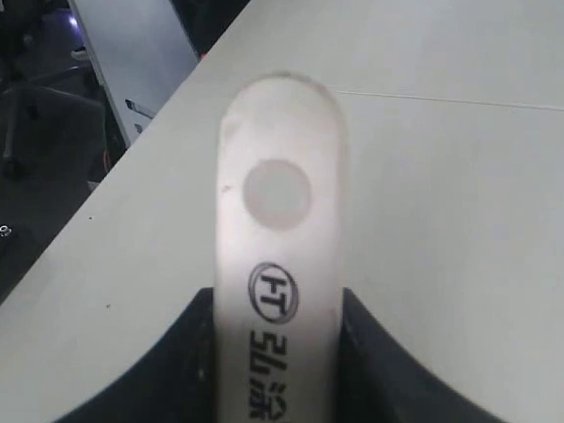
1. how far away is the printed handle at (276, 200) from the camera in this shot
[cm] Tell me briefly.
It's roughly 9.0 cm from the lens.
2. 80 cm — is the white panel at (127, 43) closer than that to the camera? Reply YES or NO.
NO
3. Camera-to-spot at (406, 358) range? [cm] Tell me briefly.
Somewhere near 8.7 cm.
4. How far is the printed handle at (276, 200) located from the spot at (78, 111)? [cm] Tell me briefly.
It comes to 211.3 cm.
